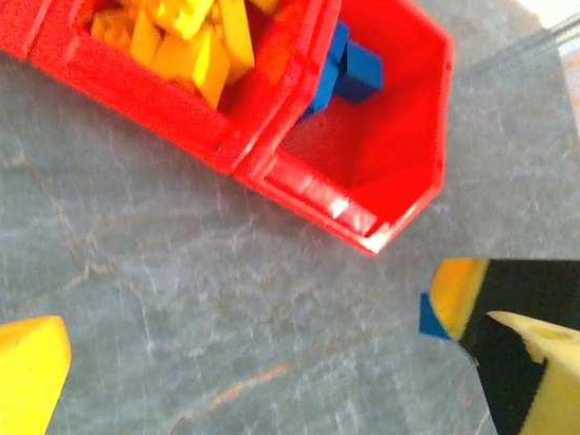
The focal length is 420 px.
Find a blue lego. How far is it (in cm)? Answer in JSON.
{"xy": [359, 80], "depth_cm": 32.9}
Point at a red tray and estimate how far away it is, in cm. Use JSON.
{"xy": [6, 16], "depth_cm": 19.0}
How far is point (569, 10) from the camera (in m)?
0.683
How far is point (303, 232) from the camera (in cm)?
30.0
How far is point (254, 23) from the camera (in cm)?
31.1
